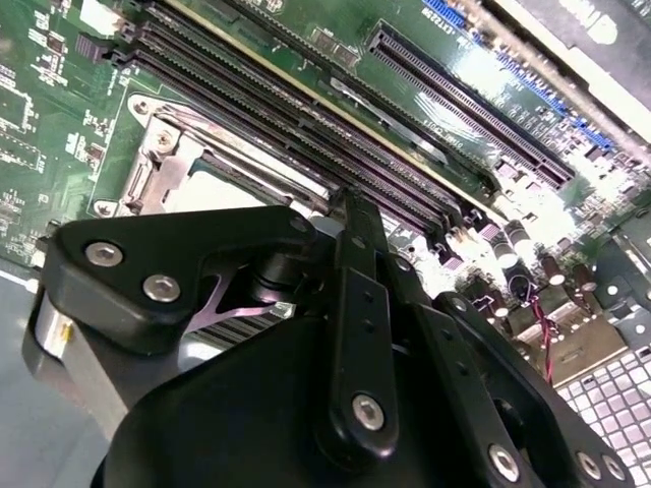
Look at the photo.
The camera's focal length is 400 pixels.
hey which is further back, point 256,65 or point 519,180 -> When point 256,65 and point 519,180 are compared by camera distance, the farther is point 519,180.
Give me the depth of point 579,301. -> Judging by eye, point 579,301 is 18.1 cm from the camera.
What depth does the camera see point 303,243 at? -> Relative to the camera, point 303,243 sits at a depth of 11.1 cm.
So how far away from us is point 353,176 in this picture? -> The estimated depth of point 353,176 from the camera is 16.2 cm.
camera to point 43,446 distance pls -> Measured from the camera, point 43,446 is 16.7 cm away.
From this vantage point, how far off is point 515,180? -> Point 515,180 appears at a camera distance of 16.1 cm.
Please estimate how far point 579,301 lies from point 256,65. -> The real-world distance between point 579,301 and point 256,65 is approximately 17.0 cm.
